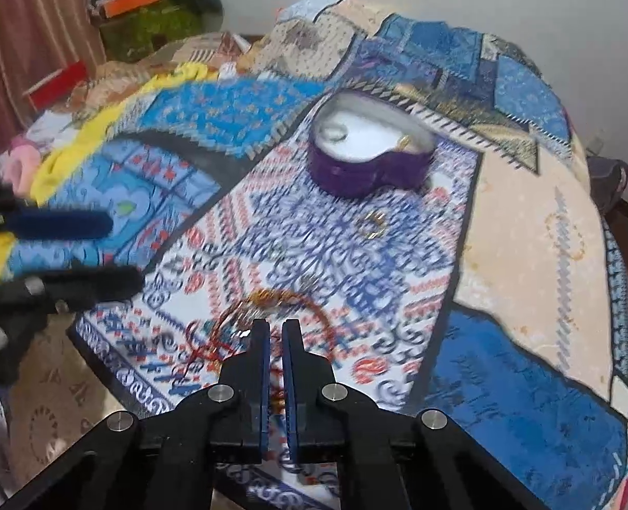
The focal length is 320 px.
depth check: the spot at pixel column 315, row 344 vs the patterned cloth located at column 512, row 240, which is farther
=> The patterned cloth located at column 512, row 240
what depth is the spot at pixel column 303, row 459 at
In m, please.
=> About 0.07 m
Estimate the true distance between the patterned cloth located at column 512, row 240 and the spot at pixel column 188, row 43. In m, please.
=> About 1.28 m
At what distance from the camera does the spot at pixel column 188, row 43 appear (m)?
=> About 0.98 m
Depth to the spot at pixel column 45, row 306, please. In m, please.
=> About 0.08 m
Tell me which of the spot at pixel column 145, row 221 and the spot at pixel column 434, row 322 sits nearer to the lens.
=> The spot at pixel column 434, row 322
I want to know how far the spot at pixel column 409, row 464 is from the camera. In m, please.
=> About 0.07 m
